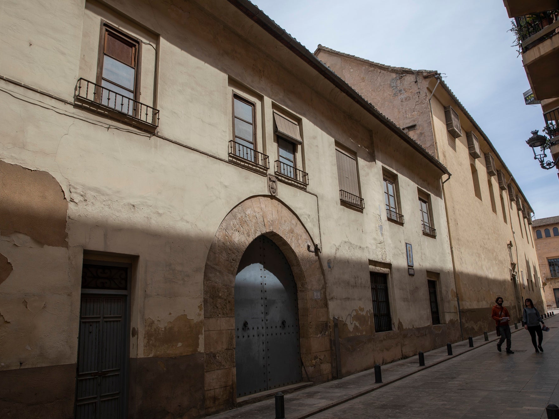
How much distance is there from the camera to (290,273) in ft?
29.2

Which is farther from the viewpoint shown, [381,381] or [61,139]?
[381,381]

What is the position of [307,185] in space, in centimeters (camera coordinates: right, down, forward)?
(62, -54, 940)

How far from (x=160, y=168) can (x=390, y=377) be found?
20.8 ft

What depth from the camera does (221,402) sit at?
632 cm

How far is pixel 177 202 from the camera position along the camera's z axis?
20.7 ft

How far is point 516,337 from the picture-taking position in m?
16.2

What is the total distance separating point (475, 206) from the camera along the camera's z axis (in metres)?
21.2

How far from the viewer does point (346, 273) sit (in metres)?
10.0

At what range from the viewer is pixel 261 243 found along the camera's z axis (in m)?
8.41

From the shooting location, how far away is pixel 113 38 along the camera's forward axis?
620 centimetres

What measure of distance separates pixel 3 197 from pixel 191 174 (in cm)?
266

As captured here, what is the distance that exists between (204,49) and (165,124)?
1920mm

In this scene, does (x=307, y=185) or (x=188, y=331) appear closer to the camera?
(x=188, y=331)

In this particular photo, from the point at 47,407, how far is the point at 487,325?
749 inches

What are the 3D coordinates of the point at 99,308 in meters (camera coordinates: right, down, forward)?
(-2.32, 1.27, 5.44)

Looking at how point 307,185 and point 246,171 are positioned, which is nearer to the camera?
point 246,171

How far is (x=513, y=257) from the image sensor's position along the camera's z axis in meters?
26.8

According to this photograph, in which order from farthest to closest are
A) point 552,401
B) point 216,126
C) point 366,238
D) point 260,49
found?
point 366,238, point 260,49, point 216,126, point 552,401

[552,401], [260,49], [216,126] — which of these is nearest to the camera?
[552,401]

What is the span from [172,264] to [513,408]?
16.6 ft

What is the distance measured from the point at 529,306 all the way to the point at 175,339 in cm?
947

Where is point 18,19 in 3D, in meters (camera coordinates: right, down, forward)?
(-3.08, -2.25, 5.01)
